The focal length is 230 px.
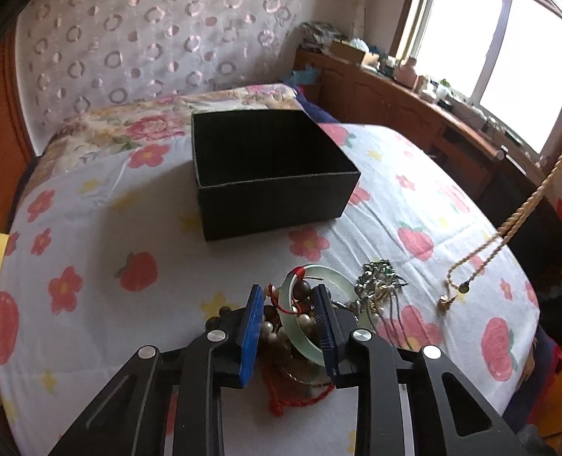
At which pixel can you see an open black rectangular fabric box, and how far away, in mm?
[267,169], 253 mm

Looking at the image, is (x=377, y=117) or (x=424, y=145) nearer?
(x=424, y=145)

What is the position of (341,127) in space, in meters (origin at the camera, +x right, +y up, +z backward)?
(0.103, 0.173, -0.365)

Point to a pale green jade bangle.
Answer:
(312, 312)

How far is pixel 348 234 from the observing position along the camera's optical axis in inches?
8.27

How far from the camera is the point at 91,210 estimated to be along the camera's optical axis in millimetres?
182

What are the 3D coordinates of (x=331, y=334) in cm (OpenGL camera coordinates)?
(1.9, -4.0, -8.0)

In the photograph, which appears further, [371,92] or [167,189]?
[371,92]

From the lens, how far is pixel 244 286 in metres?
0.16

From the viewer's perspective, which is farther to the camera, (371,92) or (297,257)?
(371,92)

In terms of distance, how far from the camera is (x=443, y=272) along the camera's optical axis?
198 mm

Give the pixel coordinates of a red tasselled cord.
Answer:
[289,396]

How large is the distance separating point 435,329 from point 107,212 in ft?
1.06

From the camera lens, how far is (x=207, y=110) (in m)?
0.95

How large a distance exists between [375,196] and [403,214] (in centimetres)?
3.9

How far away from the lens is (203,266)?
0.17 metres

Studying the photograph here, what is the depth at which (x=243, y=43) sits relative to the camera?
4.816ft

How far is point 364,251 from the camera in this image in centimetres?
20.0

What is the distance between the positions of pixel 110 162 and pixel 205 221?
0.20 m

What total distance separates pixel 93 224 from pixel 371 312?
0.838 feet
